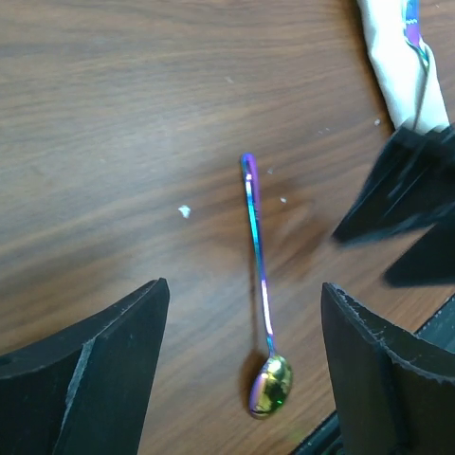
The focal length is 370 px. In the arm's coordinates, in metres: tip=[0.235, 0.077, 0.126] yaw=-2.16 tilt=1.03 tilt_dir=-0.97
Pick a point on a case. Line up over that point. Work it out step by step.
Case: at (400, 66)
Going straight down, the gripper lands at: (158, 278)
Offset right in the picture: about 0.238 m
Offset up in the picture: about 0.209 m
Picture right, in the arm's axes = (cos(yaw), sin(yaw)) = (cos(-2.16), sin(-2.16)) = (-0.556, -0.831)
Picture up, in the arm's axes = (-sin(yaw), cos(yaw)) = (0.831, -0.556)
Move = offset right * picture right + offset up * picture up = 0.238 * (-0.556, -0.831) + 0.209 * (0.831, -0.556) = (0.041, -0.314) m
Goal = tip + move = (0.235, 0.077) + (0.041, -0.314) = (0.276, -0.237) m
Length of the move = sqrt(0.041^2 + (-0.314)^2) = 0.317 m
Already lined up (within 0.02 m)? 0.317 >= 0.02, so no
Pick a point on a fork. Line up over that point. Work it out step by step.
Fork: at (413, 24)
Going straight down, the gripper lands at: (158, 278)
Offset right in the picture: about 0.264 m
Offset up in the picture: about 0.264 m
Picture right, in the arm's axes = (cos(yaw), sin(yaw)) = (cos(-2.16), sin(-2.16)) = (-0.556, -0.831)
Picture up, in the arm's axes = (-sin(yaw), cos(yaw)) = (0.831, -0.556)
Move = offset right * picture right + offset up * picture up = 0.264 * (-0.556, -0.831) + 0.264 * (0.831, -0.556) = (0.073, -0.366) m
Goal = tip + move = (0.235, 0.077) + (0.073, -0.366) = (0.308, -0.289) m
Length of the move = sqrt(0.073^2 + (-0.366)^2) = 0.373 m
Already lined up (within 0.02 m)? 0.373 >= 0.02, so no
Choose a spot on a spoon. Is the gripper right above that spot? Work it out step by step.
Spoon: at (260, 275)
Going straight down, the gripper lands at: (158, 278)
Offset right in the picture: about 0.081 m
Offset up in the picture: about 0.000 m
Picture right, in the arm's axes = (cos(yaw), sin(yaw)) = (cos(-2.16), sin(-2.16)) = (-0.556, -0.831)
Picture up, in the arm's axes = (-sin(yaw), cos(yaw)) = (0.831, -0.556)
Move = offset right * picture right + offset up * picture up = 0.081 * (-0.556, -0.831) + 0.000 * (0.831, -0.556) = (-0.045, -0.067) m
Goal = tip + move = (0.235, 0.077) + (-0.045, -0.067) = (0.190, 0.010) m
Length of the move = sqrt((-0.045)^2 + (-0.067)^2) = 0.081 m
Lined up (within 0.02 m)? 0.081 >= 0.02, so no
